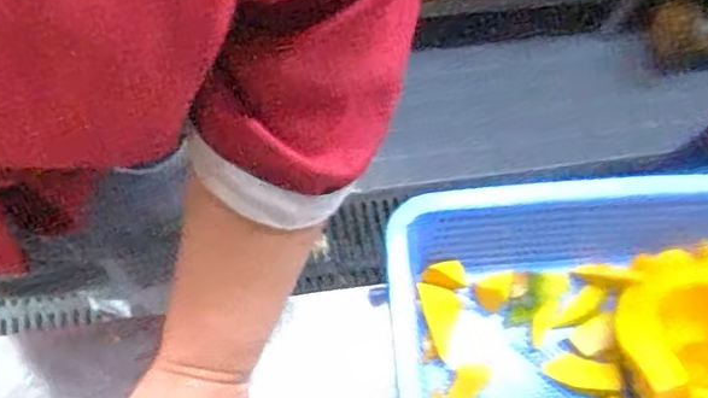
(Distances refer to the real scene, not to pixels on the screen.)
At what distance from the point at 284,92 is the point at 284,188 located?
0.051m

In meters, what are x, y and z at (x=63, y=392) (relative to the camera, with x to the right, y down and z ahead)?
(-0.197, 0.131, 0.440)

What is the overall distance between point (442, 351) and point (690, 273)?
179 mm

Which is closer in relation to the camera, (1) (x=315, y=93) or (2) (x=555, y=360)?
(1) (x=315, y=93)

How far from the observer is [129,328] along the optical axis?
460mm

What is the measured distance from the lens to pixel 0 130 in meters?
0.254

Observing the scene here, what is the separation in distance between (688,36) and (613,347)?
3.632 ft

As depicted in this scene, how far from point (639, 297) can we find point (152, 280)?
398 millimetres

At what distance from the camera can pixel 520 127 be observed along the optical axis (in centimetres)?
137.8

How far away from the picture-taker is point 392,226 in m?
0.421

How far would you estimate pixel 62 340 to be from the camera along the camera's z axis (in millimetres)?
456

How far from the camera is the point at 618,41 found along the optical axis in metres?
1.522

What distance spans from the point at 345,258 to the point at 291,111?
0.419 m

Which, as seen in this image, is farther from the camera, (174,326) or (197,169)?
(174,326)

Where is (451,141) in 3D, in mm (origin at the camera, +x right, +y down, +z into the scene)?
(197, -112, 1420)

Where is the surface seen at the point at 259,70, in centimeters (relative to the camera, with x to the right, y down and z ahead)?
(-4.0, -5.4, 29.5)

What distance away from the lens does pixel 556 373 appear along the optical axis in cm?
46.9

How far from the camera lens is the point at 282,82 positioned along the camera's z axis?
0.297m

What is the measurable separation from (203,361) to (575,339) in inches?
10.15

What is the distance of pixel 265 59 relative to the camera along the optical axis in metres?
0.292

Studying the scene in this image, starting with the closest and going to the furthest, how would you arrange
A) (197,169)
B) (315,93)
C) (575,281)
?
(315,93) → (197,169) → (575,281)

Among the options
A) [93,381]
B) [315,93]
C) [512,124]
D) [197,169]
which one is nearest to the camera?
[315,93]
